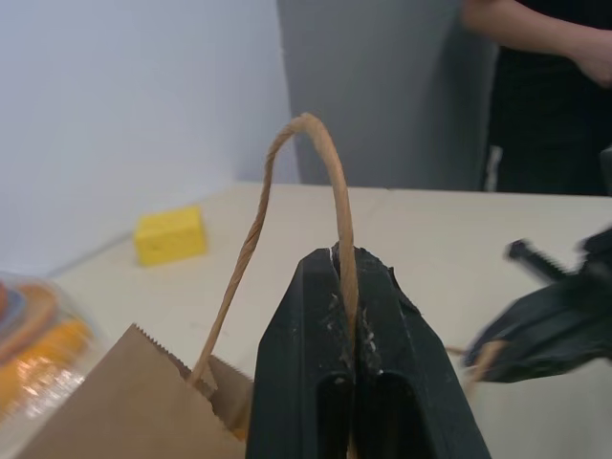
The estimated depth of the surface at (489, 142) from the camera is 91.5 centimeters.
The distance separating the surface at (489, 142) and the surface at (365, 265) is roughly 97.1 centimeters.
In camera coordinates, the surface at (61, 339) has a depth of 36.1 centimeters.
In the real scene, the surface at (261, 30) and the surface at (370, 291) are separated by 91.2 centimeters, point to point.
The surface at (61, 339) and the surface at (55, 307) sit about 4.7 centimeters from each other.
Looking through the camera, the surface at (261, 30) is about 84.6 centimeters away.
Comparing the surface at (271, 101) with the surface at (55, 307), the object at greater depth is the surface at (271, 101).
